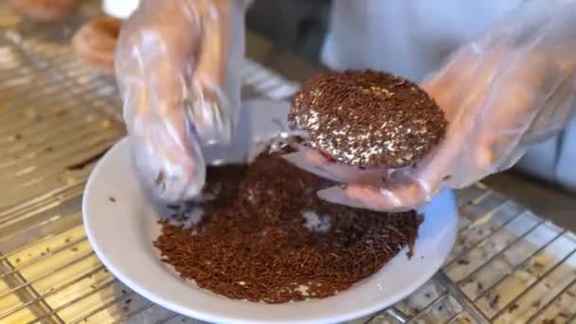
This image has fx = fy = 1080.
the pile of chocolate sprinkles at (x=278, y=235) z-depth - 0.67 m
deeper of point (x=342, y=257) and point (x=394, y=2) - point (x=394, y=2)
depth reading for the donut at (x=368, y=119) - 0.62 m
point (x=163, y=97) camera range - 0.64 m
